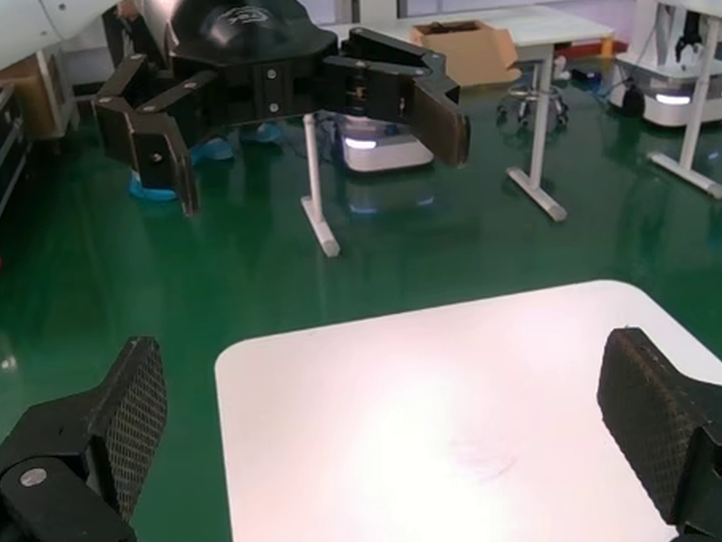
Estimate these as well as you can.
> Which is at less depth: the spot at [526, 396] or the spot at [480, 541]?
The spot at [480, 541].
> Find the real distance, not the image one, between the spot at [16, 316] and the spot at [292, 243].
1.03 meters.
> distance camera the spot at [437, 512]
0.64 meters.
